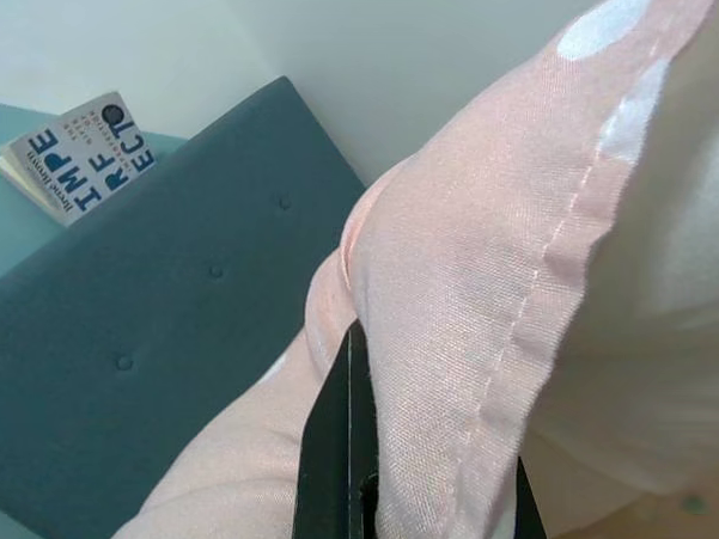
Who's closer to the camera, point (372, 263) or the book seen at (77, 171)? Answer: Point (372, 263), I think.
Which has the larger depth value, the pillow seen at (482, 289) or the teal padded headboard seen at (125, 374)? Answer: It's the teal padded headboard.
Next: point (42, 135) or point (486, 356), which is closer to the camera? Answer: Point (486, 356), it seems.
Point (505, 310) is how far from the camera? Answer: 0.068 meters or so.
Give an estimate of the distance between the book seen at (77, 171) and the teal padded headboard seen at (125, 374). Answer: It's about 0.311 meters.
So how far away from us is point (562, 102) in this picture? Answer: Depth: 0.073 meters.
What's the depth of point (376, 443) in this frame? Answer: It's 0.069 meters away.
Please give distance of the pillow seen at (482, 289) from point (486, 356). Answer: That's roughly 0.009 meters.
